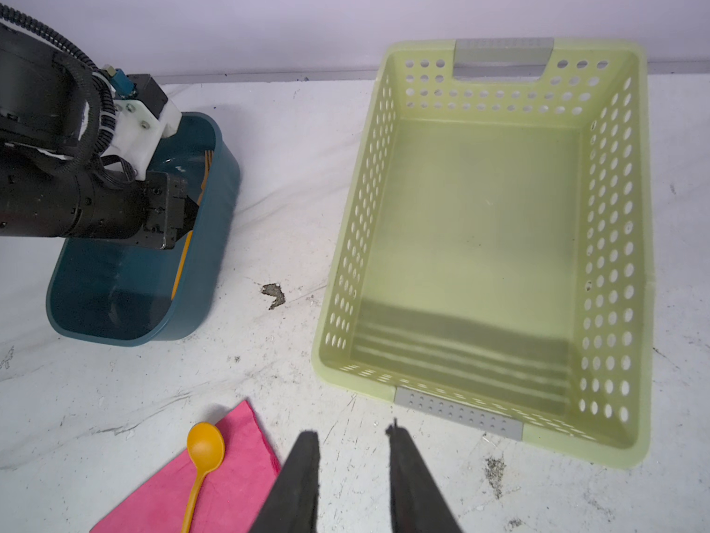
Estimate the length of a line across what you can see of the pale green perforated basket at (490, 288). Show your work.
Physical size ≈ 28.9 cm
Opposite edges: (480, 421), (492, 40)
Size in pixels = √((492 − 480)² + (421 − 40)²) = 381 px
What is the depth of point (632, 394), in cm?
19.1
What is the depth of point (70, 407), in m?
0.359
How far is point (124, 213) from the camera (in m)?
0.266
